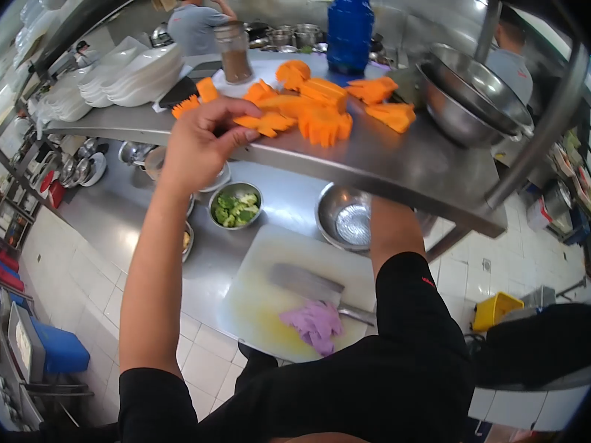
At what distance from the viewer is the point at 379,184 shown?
23.0cm

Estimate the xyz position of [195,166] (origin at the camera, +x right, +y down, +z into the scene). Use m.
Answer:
(-0.097, -0.054, 0.203)

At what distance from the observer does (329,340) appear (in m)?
0.498

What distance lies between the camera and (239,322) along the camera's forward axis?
570mm

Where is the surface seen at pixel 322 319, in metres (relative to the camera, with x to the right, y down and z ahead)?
(0.065, 0.233, 0.504)

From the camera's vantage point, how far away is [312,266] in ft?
2.030

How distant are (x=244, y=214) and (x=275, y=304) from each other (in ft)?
0.918

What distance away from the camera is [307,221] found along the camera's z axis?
747mm

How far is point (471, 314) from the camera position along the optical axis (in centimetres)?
127.4

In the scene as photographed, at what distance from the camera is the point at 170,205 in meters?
0.209

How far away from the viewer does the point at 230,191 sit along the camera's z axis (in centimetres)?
73.5

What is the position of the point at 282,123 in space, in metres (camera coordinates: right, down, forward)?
(-0.014, -0.106, 0.228)

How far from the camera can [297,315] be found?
1.750 ft

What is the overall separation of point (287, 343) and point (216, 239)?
0.402 m

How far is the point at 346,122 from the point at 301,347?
514 mm

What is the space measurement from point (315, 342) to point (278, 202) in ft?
1.545
